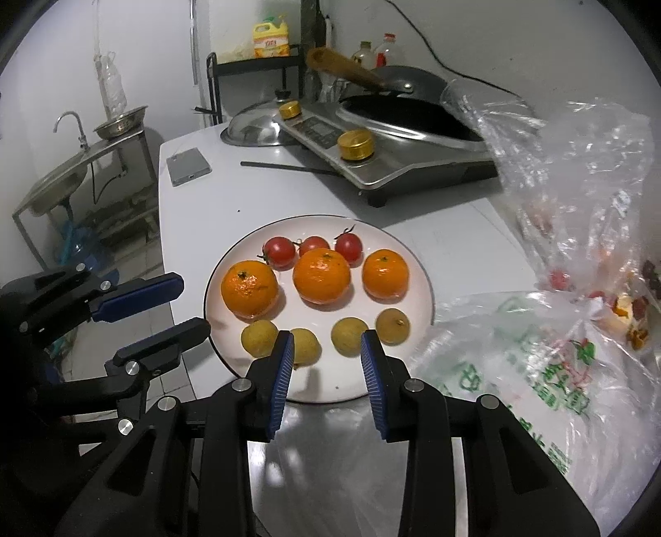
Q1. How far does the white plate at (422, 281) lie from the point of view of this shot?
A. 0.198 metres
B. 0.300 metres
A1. A

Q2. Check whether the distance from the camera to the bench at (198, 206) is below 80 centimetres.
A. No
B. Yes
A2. B

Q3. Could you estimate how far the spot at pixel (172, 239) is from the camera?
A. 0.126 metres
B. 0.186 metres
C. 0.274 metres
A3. C

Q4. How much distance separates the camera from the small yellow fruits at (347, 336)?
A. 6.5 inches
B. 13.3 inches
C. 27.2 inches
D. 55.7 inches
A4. A

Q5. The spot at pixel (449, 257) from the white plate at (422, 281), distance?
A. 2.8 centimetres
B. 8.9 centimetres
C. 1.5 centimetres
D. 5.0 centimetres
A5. B

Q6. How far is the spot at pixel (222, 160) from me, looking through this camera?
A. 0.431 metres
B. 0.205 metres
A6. A

